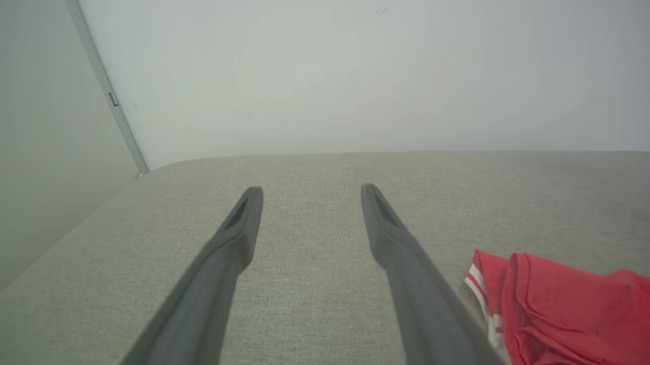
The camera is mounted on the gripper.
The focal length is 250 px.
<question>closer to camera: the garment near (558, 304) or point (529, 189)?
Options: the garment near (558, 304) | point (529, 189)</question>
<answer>the garment near (558, 304)</answer>
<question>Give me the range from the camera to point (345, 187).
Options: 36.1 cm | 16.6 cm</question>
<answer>36.1 cm</answer>
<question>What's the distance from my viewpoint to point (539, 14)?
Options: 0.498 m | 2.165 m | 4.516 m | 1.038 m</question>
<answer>0.498 m</answer>
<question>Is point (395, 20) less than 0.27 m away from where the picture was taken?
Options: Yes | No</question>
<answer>No</answer>
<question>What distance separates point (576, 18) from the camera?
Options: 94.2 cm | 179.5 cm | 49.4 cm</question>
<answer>49.4 cm</answer>
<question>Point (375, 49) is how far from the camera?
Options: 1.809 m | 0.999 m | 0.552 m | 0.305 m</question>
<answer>0.552 m</answer>
